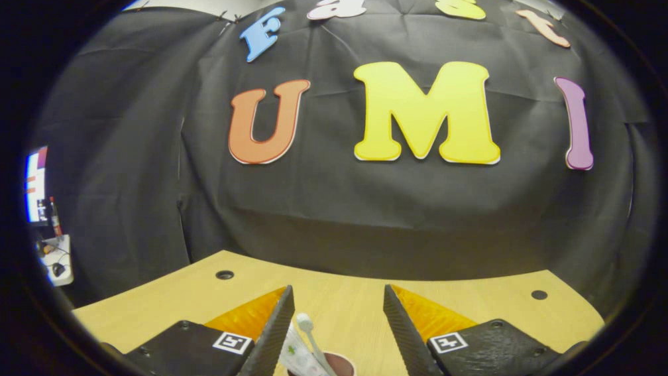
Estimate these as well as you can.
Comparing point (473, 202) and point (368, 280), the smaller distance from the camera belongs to point (473, 202).
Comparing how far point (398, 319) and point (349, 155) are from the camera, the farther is point (349, 155).
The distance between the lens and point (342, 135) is 53 cm.
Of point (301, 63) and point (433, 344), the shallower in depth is point (433, 344).
